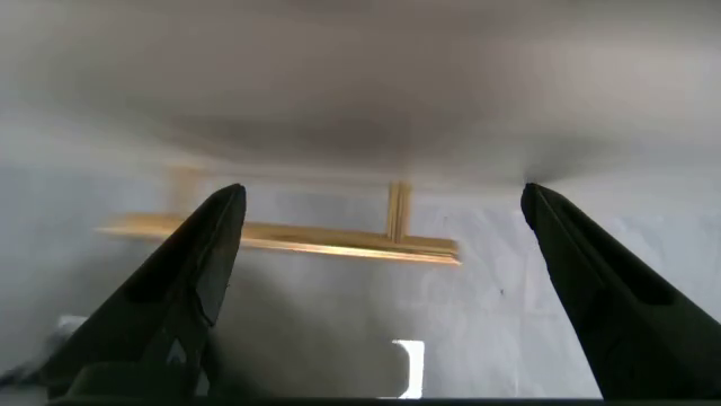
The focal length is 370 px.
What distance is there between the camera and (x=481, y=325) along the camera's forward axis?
580mm

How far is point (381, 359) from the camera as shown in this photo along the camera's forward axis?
585mm

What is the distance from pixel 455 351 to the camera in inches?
22.83

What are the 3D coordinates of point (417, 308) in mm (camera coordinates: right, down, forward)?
(90, 164, 577)

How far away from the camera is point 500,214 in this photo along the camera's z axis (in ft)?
1.896

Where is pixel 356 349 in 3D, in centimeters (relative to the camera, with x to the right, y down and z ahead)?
(-0.5, 23.0, 58.4)

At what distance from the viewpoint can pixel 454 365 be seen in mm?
581

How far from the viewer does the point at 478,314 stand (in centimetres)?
57.9

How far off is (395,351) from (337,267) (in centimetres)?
16.1

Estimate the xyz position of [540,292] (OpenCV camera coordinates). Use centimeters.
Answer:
(28.3, 14.0, 57.9)

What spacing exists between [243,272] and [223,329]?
0.317 ft

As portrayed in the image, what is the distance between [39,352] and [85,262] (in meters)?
0.158

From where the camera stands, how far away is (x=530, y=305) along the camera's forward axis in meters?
0.579

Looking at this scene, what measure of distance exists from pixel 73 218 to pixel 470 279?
640 mm

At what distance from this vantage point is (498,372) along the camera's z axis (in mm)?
582

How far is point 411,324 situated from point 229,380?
0.983 ft

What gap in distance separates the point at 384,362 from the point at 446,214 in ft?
0.831

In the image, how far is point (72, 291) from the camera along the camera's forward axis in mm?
586
